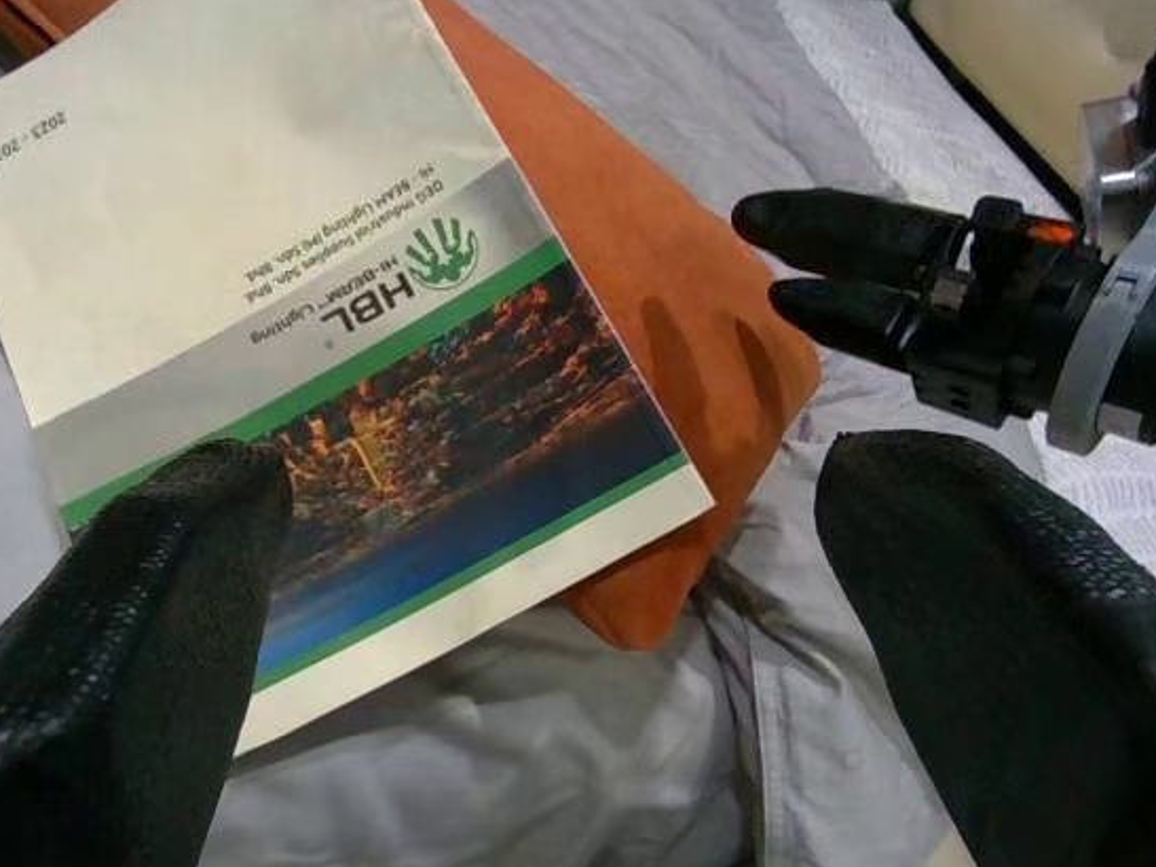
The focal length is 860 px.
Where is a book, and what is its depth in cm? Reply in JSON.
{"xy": [248, 216], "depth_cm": 31.2}
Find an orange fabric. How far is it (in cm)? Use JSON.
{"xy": [675, 280], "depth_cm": 35.2}
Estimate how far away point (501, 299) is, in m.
0.300
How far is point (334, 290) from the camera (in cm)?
30.6
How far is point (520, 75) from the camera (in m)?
0.393
